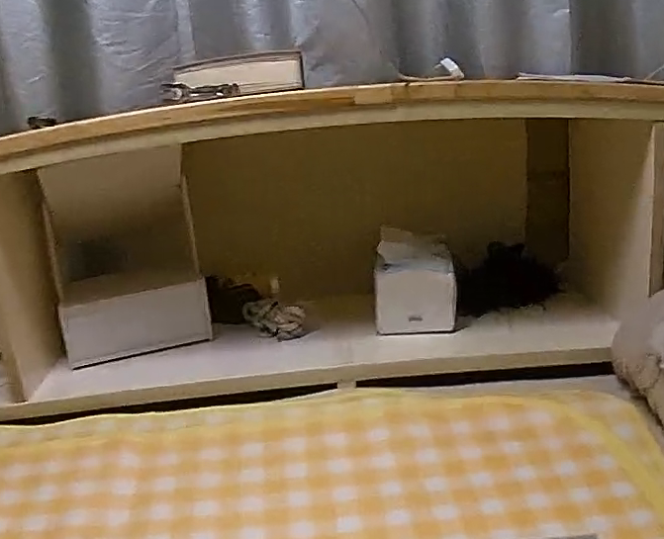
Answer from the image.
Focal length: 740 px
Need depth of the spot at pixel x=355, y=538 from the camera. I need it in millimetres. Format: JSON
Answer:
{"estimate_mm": 541}
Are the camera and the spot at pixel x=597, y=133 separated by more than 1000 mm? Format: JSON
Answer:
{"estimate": false}
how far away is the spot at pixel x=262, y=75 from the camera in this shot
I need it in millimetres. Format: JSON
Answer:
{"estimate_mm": 782}
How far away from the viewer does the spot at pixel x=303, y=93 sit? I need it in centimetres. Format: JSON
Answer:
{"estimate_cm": 68.2}
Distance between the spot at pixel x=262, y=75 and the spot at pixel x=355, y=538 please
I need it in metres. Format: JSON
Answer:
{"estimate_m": 0.492}
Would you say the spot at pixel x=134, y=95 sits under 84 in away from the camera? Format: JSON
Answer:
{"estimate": true}
